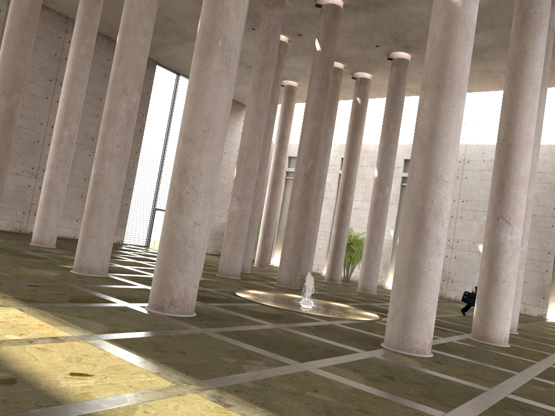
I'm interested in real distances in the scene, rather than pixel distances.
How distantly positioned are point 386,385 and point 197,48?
6.24m

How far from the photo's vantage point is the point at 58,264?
40.9ft

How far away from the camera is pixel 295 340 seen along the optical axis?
7587 millimetres

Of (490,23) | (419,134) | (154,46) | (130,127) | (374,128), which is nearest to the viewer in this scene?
(419,134)

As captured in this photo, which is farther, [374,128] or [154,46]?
[374,128]

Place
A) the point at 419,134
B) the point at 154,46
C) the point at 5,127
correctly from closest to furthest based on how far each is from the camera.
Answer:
1. the point at 419,134
2. the point at 5,127
3. the point at 154,46

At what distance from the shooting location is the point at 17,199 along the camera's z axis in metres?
21.9

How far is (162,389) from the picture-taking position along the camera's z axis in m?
4.34

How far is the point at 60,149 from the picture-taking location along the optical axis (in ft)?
56.4

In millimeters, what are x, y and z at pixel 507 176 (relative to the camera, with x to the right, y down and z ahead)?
(5320, -733, 11114)

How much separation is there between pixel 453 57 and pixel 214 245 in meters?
25.4

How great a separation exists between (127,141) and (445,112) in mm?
7404

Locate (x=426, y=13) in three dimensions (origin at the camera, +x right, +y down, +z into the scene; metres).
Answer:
(5.40, -7.02, 17.37)

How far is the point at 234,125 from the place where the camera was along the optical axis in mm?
32645

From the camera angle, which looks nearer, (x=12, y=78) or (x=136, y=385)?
(x=136, y=385)

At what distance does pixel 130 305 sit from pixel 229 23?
17.0 ft

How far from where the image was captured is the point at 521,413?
551 centimetres

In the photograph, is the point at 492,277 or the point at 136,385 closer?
the point at 136,385

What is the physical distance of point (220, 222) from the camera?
3235 centimetres

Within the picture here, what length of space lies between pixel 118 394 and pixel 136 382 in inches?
14.6

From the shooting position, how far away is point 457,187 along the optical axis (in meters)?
25.4

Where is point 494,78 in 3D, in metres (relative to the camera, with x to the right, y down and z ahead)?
(9.94, -5.94, 22.00)

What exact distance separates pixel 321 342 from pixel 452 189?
3.45 meters
